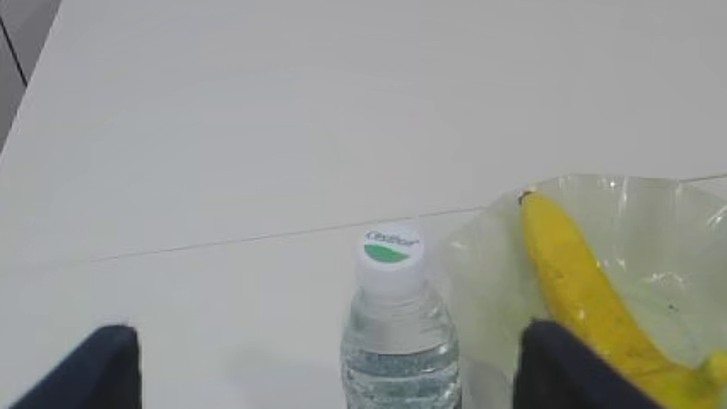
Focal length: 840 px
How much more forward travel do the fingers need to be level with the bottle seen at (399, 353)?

~22.4 cm

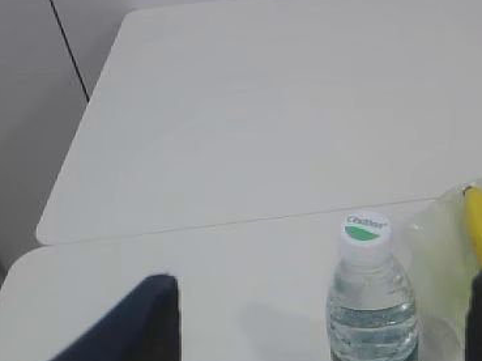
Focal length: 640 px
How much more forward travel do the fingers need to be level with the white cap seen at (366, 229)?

~21.9 cm

